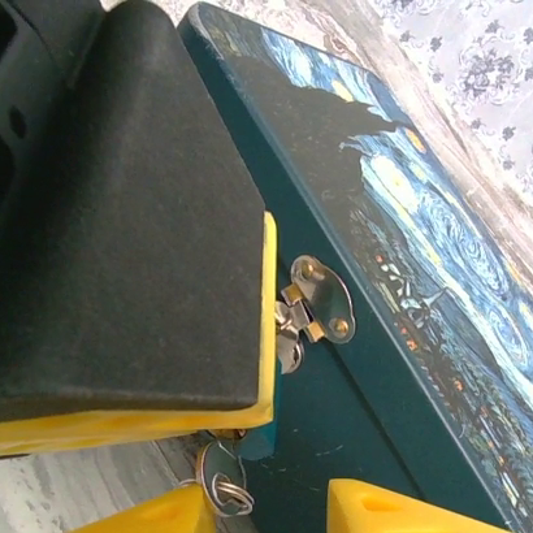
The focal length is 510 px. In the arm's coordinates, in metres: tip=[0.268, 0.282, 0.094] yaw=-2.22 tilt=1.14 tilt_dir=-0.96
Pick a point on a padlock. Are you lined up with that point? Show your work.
Padlock: at (258, 440)
Going straight down, the gripper lands at: (252, 514)
Error right in the image: about 0.000 m
Error up in the image: about 0.014 m
Image right, in the arm's axes = (cos(yaw), sin(yaw)) = (cos(-2.22), sin(-2.22)) = (-0.605, -0.797)
Image up, in the arm's axes = (-sin(yaw), cos(yaw)) = (0.797, -0.605)
Move = error right * image right + error up * image up = 0.000 * (-0.605, -0.797) + 0.014 * (0.797, -0.605) = (0.011, -0.008) m
Goal = tip + move = (0.268, 0.282) + (0.011, -0.008) = (0.279, 0.274) m
Length of the move = sqrt(0.011^2 + (-0.008)^2) = 0.014 m
Lined up (within 0.02 m)? 0.014 < 0.02, so yes
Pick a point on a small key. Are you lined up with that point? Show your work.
Small key: at (220, 466)
Going straight down, the gripper lands at: (252, 514)
Error right in the image: about -0.008 m
Error up in the image: about 0.008 m
Image right, in the arm's axes = (cos(yaw), sin(yaw)) = (cos(-2.22), sin(-2.22)) = (-0.605, -0.797)
Image up, in the arm's axes = (-sin(yaw), cos(yaw)) = (0.797, -0.605)
Move = error right * image right + error up * image up = -0.008 * (-0.605, -0.797) + 0.008 * (0.797, -0.605) = (0.011, 0.002) m
Goal = tip + move = (0.268, 0.282) + (0.011, 0.002) = (0.279, 0.284) m
Length of the move = sqrt(0.011^2 + 0.002^2) = 0.011 m
Lined up (within 0.02 m)? 0.011 < 0.02, so yes
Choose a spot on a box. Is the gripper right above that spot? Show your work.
Box: at (438, 312)
Going straight down, the gripper lands at: (252, 514)
Error right in the image: about 0.050 m
Error up in the image: about 0.055 m
Image right, in the arm's axes = (cos(yaw), sin(yaw)) = (cos(-2.22), sin(-2.22)) = (-0.605, -0.797)
Image up, in the arm's axes = (-sin(yaw), cos(yaw)) = (0.797, -0.605)
Move = error right * image right + error up * image up = 0.050 * (-0.605, -0.797) + 0.055 * (0.797, -0.605) = (0.014, -0.073) m
Goal = tip + move = (0.268, 0.282) + (0.014, -0.073) = (0.282, 0.209) m
Length of the move = sqrt(0.014^2 + (-0.073)^2) = 0.074 m
Lined up (within 0.02 m)? 0.074 >= 0.02, so no
